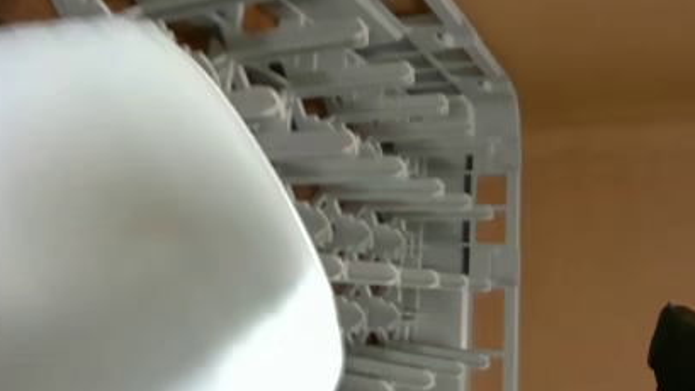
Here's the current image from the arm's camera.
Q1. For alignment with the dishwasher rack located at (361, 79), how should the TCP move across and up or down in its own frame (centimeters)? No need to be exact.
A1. Left 2cm and down 3cm

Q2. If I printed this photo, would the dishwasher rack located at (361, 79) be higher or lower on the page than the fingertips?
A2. Higher

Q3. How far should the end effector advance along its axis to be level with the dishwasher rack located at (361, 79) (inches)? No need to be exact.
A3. 8in

